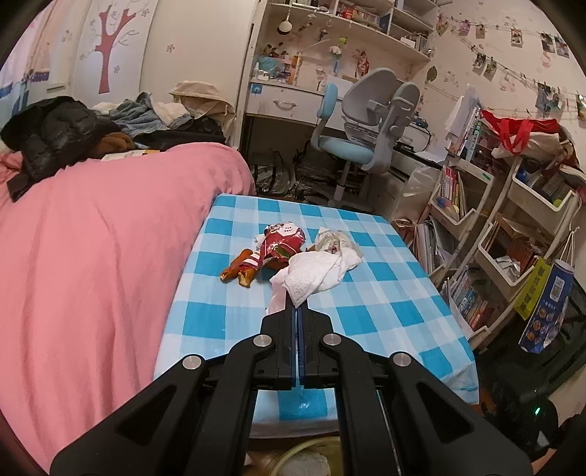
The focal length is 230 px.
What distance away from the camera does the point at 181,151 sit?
25.61 inches

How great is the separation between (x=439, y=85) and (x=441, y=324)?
1.674 m

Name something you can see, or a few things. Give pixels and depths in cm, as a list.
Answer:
- tissue [311,272]: 12.0 cm

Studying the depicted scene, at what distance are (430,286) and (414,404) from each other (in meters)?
0.466

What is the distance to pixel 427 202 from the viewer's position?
41.10 inches

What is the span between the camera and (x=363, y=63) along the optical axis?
1.342 m

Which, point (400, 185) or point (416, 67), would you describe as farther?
point (416, 67)

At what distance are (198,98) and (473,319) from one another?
163.8 centimetres

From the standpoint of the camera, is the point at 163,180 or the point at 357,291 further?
the point at 163,180

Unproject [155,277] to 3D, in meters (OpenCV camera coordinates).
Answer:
(-0.202, 0.059, 0.288)

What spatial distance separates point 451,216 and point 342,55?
146.6 centimetres

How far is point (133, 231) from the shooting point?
0.307 m

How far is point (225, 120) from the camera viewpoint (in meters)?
1.010

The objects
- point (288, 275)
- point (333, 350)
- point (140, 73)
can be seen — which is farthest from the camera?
point (140, 73)

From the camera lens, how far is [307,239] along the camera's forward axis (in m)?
0.483

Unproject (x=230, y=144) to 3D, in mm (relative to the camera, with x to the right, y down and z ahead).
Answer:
(-330, -509, 1122)

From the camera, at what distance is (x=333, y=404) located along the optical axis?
0.206m

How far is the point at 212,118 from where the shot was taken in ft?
3.213
